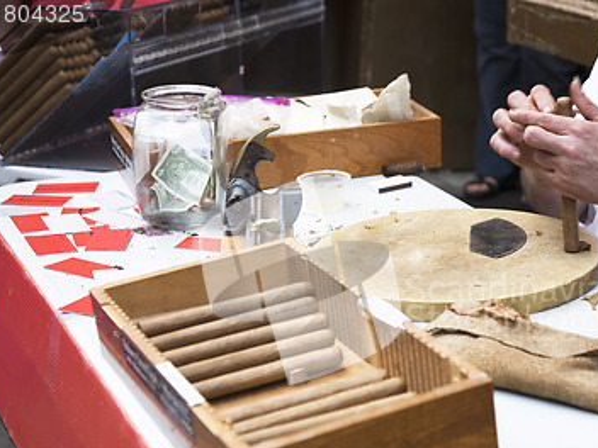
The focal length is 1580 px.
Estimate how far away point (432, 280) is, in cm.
152.5
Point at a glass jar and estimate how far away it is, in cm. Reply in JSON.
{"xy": [177, 155], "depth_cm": 171.2}
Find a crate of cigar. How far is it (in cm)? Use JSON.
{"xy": [296, 386], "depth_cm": 136.0}
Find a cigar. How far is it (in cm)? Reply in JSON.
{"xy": [221, 309], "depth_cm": 142.3}
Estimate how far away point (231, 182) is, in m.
1.682
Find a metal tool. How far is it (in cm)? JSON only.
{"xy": [257, 201], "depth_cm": 168.0}
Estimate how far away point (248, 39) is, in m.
2.241
